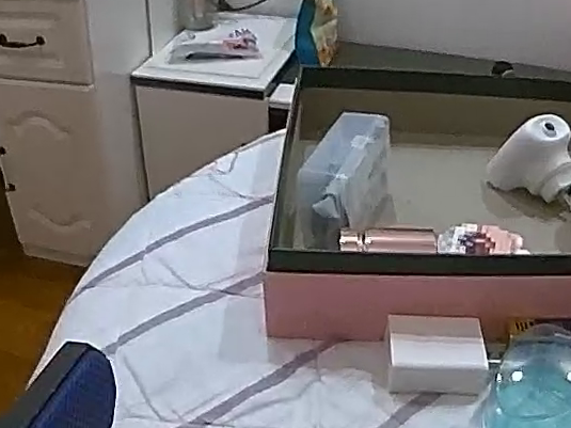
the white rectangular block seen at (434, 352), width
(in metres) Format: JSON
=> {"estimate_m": 0.050}
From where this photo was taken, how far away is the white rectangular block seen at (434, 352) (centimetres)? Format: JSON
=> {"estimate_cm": 31.6}
